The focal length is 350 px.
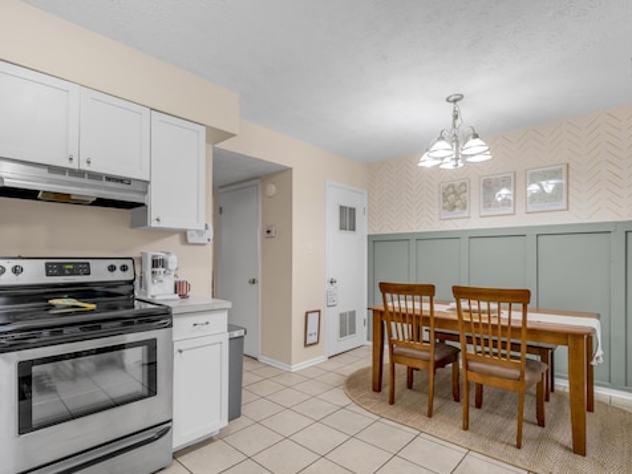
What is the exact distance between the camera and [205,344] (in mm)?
2181

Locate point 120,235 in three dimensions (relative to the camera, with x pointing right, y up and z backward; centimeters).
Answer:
(-138, 1, -240)

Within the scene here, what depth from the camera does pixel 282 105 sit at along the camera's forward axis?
123 inches

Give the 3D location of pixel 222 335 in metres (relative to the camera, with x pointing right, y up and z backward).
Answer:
(-0.63, -0.66, -2.29)

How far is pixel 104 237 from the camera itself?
232 cm

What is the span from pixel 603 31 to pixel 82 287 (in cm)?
352

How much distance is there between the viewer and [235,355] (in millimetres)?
2545

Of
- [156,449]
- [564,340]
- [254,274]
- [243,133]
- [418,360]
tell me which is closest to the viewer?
[156,449]

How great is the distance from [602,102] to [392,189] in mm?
2203

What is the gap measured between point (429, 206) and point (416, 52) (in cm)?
230

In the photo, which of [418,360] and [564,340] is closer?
[564,340]

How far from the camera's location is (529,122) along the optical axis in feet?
11.9

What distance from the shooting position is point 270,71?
102 inches

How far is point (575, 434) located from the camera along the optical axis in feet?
7.18

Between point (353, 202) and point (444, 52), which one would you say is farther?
point (353, 202)

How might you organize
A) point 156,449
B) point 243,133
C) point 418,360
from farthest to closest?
point 243,133
point 418,360
point 156,449

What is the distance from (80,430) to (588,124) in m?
4.57

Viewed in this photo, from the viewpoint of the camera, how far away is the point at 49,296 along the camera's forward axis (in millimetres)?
1995

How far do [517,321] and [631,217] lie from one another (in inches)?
65.3

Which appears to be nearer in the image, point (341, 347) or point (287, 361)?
point (287, 361)

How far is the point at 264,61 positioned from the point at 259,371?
9.78 ft

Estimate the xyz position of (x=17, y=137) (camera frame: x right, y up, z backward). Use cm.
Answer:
(-157, 52, -180)

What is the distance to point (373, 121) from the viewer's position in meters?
3.52
